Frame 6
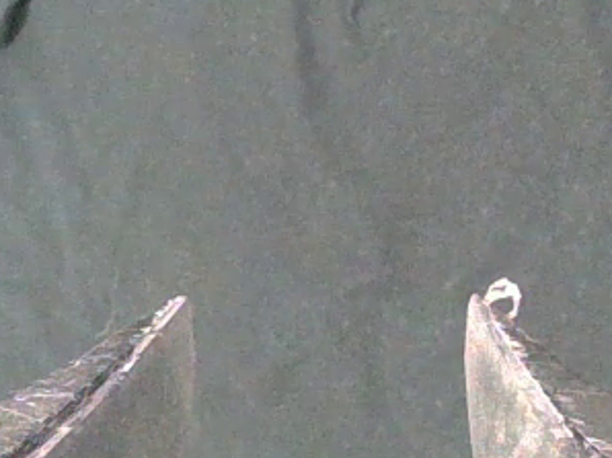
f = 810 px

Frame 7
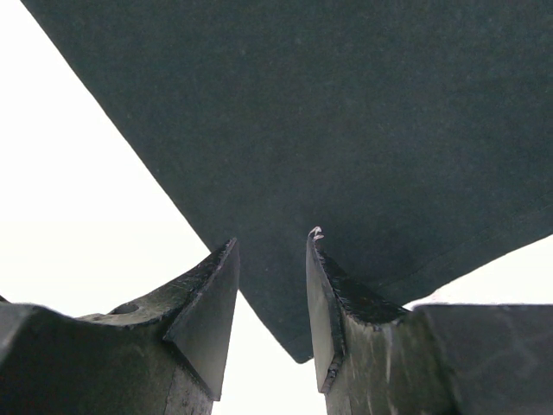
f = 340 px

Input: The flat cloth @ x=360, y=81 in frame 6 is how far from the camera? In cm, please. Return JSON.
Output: {"value_cm": 33.0}
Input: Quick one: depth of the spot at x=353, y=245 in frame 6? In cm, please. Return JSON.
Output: {"value_cm": 32.1}
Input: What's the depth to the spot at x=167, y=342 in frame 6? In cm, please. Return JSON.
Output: {"value_cm": 12.9}
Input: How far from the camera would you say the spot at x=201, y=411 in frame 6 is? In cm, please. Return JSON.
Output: {"value_cm": 34.7}
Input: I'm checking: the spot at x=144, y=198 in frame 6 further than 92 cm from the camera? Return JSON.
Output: {"value": false}
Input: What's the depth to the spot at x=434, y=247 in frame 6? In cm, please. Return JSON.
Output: {"value_cm": 30.4}
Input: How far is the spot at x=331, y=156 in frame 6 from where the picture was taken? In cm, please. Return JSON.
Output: {"value_cm": 33.2}
